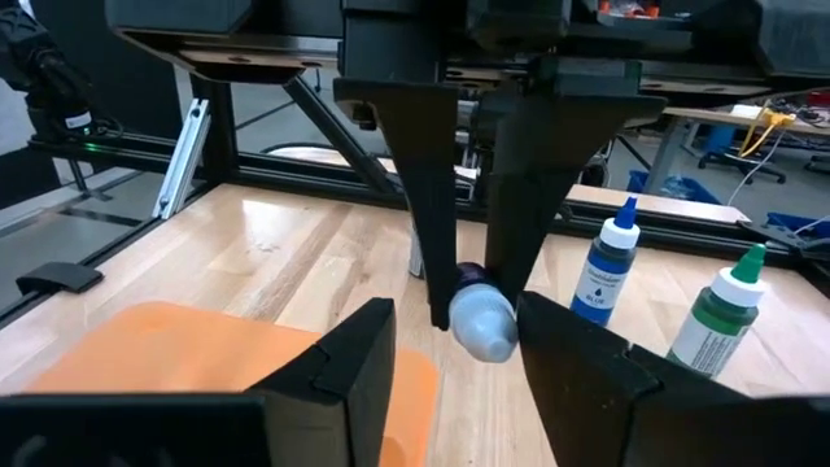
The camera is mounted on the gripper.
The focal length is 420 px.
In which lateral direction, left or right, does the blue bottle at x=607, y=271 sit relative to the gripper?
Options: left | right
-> right
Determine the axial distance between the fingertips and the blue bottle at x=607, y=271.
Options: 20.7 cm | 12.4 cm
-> 20.7 cm
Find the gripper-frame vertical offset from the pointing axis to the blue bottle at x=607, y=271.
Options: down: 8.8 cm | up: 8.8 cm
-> down: 8.8 cm
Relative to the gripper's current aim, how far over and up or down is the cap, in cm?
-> right: 0.6 cm and down: 0.3 cm
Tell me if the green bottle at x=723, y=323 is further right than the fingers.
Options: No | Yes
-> Yes
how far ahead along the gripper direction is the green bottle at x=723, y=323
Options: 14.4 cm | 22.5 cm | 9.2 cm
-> 14.4 cm
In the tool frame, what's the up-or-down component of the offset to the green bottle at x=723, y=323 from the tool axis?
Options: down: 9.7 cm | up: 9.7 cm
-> down: 9.7 cm
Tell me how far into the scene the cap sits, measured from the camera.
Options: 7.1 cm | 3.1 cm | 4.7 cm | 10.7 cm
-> 10.7 cm
